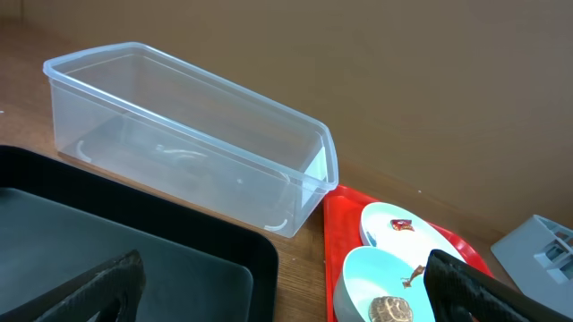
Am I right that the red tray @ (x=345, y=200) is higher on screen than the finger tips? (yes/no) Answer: yes
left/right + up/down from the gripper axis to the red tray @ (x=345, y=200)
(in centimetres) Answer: right: 9.7, down: 20.2
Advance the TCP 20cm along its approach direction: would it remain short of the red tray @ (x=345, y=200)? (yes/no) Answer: yes
